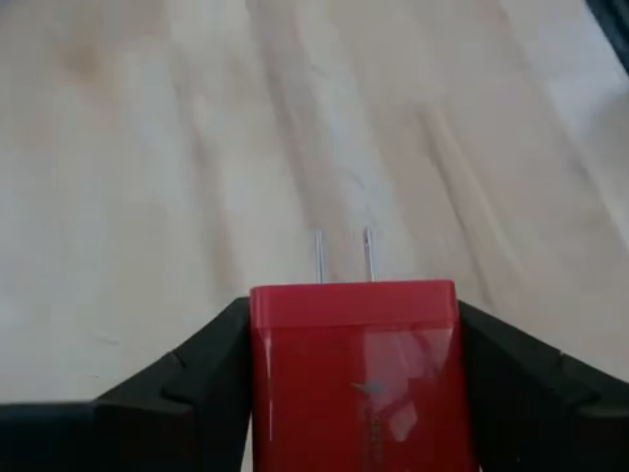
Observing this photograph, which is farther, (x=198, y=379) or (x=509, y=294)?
(x=509, y=294)

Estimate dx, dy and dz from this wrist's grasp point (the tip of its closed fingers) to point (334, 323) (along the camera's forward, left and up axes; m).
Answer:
(-0.027, 0.005, 0.003)

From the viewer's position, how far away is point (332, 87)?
0.701 feet

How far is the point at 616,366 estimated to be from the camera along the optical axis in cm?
17.1

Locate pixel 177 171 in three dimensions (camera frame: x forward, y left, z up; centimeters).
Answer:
(20.2, 6.5, 3.1)

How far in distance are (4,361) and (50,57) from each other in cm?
15.8

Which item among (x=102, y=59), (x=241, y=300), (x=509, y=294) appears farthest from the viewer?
(x=102, y=59)

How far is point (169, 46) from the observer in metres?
0.224

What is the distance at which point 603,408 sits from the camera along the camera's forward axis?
0.186 ft

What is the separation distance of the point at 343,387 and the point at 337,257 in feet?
0.357

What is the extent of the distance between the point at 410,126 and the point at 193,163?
10.6 centimetres

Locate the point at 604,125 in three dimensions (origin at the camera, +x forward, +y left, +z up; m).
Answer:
(0.203, -0.139, 0.053)

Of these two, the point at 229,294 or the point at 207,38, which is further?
the point at 207,38

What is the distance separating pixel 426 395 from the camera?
8.1cm

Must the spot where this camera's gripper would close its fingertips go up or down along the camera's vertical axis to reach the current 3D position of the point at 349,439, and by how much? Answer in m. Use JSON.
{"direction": "down", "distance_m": 0.018}

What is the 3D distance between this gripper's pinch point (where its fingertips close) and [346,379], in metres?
0.030

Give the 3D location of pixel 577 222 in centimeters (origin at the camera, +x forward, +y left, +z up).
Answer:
(19.0, -11.8, 0.6)

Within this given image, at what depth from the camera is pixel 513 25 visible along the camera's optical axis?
222 millimetres

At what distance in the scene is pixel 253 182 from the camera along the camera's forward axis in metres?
0.199

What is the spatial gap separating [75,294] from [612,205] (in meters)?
0.240

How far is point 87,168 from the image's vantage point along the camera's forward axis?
204 millimetres

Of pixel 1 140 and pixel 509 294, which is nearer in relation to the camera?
pixel 509 294

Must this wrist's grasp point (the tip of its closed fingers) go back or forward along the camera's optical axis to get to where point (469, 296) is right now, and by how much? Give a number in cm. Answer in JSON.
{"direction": "forward", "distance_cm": 7.1}

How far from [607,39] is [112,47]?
0.258m

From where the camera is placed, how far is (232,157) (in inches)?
8.00

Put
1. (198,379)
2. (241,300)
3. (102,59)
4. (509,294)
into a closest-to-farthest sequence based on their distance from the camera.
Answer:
1. (198,379)
2. (241,300)
3. (509,294)
4. (102,59)

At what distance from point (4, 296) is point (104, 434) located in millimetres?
175
